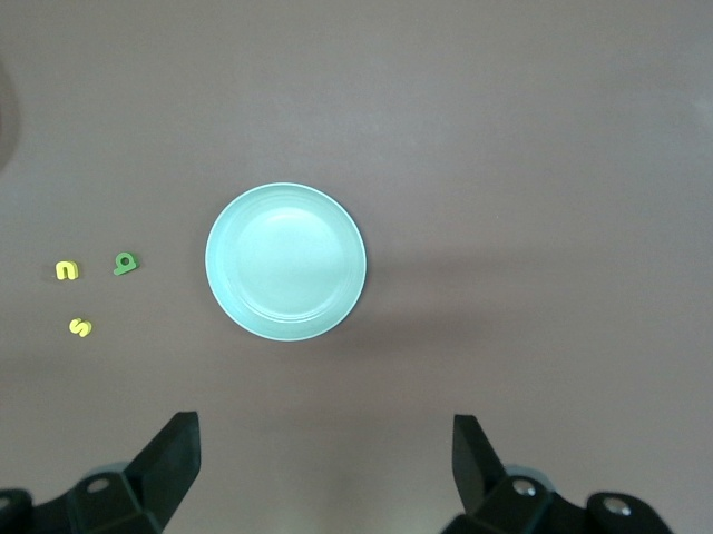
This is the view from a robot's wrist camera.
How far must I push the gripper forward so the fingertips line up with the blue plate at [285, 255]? 15.6 inches
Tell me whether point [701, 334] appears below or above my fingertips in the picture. above
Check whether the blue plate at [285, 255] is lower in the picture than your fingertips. no
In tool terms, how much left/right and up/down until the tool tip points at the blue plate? 3.1 inches to the left / 1.2 inches up
